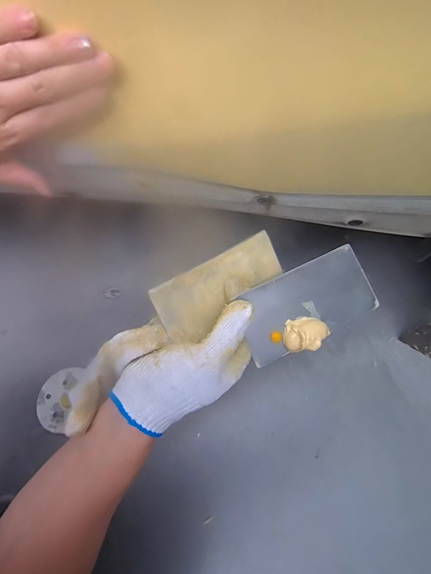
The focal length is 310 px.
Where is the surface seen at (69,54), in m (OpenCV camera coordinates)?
(-0.096, -0.152, 0.205)

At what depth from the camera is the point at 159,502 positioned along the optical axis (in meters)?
0.554

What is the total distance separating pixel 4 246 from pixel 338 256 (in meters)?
0.834

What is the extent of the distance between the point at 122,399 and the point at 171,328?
7.3 cm

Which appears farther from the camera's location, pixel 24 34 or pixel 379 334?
pixel 379 334

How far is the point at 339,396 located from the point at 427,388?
18.7 cm

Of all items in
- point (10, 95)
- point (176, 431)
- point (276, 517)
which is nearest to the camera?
point (10, 95)

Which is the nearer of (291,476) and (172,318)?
(172,318)

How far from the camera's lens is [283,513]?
0.537 metres

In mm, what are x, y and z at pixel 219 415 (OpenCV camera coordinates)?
(8, 248, 603)

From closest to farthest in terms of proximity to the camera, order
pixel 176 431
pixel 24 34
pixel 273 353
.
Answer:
pixel 24 34, pixel 273 353, pixel 176 431

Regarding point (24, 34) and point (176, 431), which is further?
point (176, 431)

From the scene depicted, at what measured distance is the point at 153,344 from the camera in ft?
0.894

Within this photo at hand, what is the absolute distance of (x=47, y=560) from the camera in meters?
0.255

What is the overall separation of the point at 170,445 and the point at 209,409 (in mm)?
98

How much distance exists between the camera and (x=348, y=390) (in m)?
0.669

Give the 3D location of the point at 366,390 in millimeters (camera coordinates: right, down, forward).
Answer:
(323, 221, 673)

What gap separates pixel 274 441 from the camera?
0.588 metres

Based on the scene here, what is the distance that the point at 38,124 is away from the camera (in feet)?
0.779

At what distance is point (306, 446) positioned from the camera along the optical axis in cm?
59.3

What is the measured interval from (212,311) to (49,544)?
233 millimetres

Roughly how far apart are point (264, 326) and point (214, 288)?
58mm

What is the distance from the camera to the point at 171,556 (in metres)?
0.509
